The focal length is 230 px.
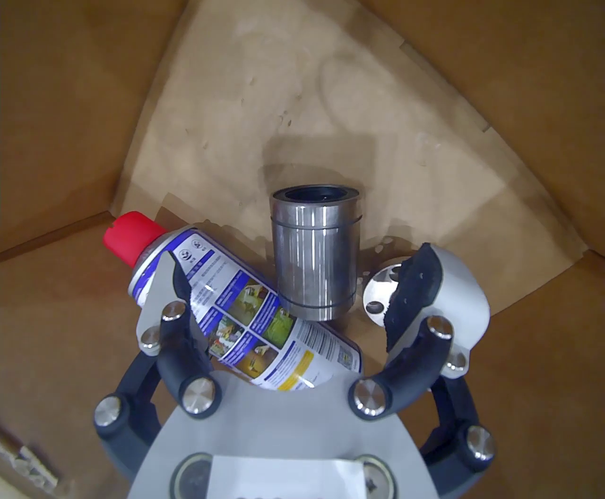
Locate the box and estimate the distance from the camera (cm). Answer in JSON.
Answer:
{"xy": [331, 94], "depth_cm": 12.6}

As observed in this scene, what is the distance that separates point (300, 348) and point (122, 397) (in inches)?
3.82

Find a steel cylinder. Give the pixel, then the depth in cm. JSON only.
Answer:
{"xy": [314, 255], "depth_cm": 11.1}

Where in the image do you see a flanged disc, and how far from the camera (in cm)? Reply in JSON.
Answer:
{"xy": [375, 295], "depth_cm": 15.0}

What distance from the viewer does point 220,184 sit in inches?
6.33

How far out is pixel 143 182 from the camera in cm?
17.1

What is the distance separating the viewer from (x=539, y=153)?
3.98 inches

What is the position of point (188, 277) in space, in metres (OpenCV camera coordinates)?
(-0.064, 0.020, 0.130)

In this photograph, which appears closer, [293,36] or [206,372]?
[206,372]

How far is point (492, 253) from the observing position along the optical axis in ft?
0.48

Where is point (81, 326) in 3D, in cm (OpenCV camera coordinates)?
(-13.0, 5.0, 12.6)

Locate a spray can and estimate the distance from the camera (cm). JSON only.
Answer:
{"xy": [246, 307], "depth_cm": 13.8}

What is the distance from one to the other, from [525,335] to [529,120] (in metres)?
0.13

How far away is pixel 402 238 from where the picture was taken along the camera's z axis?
0.505ft

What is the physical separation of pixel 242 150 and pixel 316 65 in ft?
0.22

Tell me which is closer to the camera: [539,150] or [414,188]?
[539,150]

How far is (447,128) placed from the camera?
0.404ft

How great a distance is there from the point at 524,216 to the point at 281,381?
0.18 metres

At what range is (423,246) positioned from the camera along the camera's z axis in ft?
0.30

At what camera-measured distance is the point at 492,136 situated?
12.0 cm

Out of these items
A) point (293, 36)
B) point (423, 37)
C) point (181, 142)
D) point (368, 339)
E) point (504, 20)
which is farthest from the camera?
point (368, 339)
